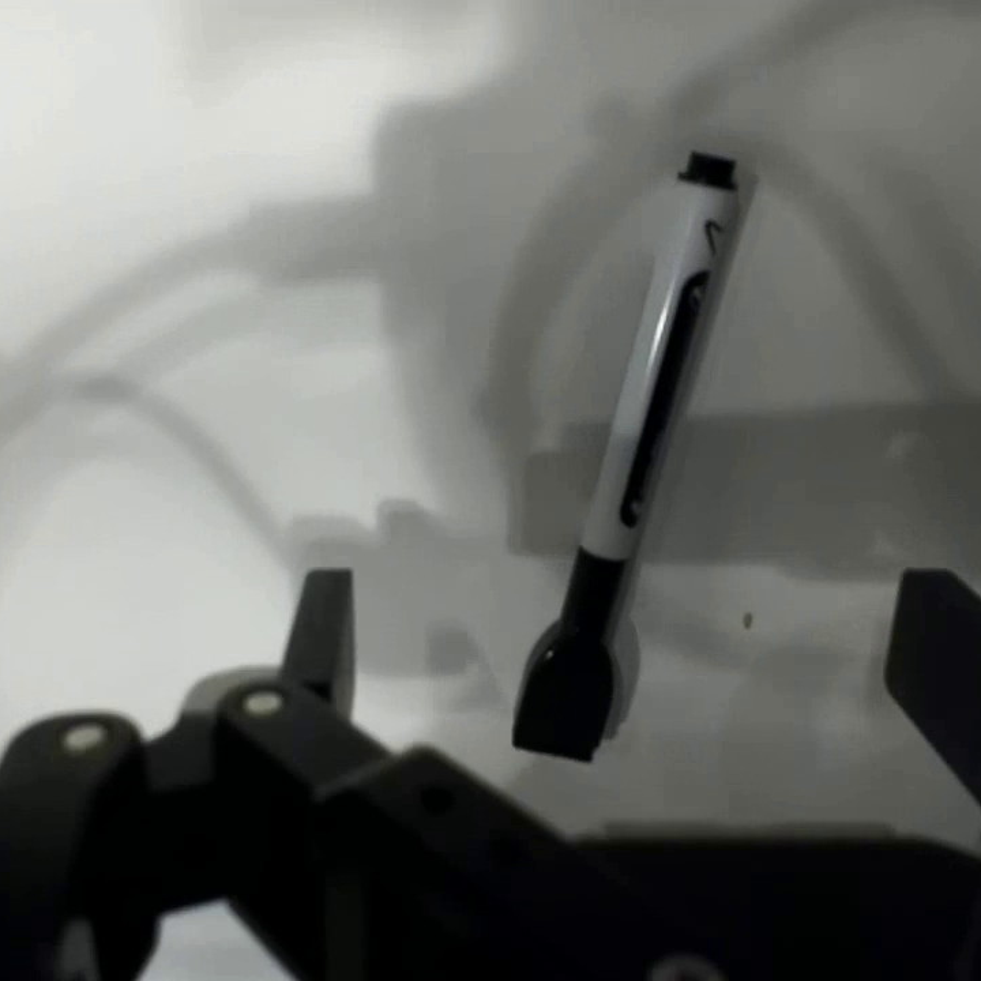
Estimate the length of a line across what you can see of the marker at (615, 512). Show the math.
Actual size ≈ 12.0 cm
Endpoints: (556, 754), (705, 154)
Apparent size = √((705 - 556)² + (754 - 154)²) = 618 px
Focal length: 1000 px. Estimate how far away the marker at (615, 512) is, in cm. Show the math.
Distance = focal length · actual size / apparent size = 1000 · 12.0 / 618 = 19.4 cm
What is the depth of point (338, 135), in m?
0.18
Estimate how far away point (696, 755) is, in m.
0.22
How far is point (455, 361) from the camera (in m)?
0.19
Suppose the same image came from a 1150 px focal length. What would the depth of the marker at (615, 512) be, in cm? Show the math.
Distance = focal length · actual size / apparent size = 1150 · 12.0 / 618 = 22.3 cm
